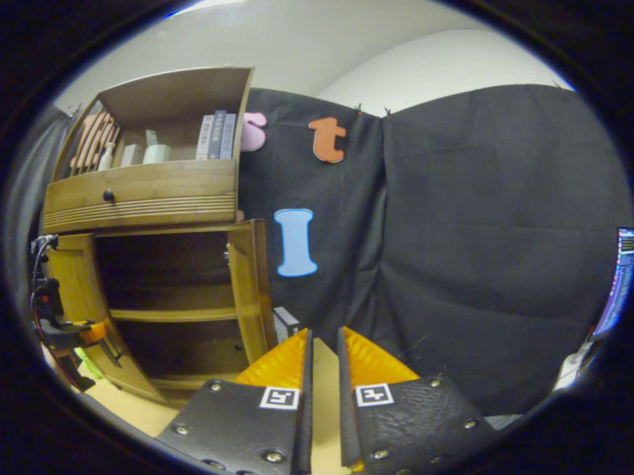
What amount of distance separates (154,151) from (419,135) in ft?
3.422

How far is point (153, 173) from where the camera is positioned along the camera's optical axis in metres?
0.315

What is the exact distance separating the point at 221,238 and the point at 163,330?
52.8cm

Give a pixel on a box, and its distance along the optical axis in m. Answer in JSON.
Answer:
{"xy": [286, 322], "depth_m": 0.587}

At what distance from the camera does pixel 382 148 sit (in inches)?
39.74

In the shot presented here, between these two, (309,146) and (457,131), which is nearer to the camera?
(457,131)

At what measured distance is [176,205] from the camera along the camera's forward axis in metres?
0.341

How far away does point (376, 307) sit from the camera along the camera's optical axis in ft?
3.281

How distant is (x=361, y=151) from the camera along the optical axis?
98.7 cm

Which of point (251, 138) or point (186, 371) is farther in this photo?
point (251, 138)

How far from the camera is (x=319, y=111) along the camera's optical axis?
0.932 metres

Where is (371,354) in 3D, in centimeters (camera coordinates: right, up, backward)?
(3.0, -7.3, -9.8)

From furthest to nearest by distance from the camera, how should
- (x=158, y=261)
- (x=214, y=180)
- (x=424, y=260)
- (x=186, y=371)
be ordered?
(x=424, y=260), (x=158, y=261), (x=186, y=371), (x=214, y=180)

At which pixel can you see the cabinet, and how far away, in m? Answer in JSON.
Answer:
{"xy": [148, 197], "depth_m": 0.312}

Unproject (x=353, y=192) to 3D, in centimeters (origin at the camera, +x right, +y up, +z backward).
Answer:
(16.8, 23.4, -95.2)

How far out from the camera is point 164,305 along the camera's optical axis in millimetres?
442

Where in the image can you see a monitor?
(619, 284)

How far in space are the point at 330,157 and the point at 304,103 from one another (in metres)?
0.393

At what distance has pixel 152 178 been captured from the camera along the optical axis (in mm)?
315

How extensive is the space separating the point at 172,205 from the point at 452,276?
0.893 meters
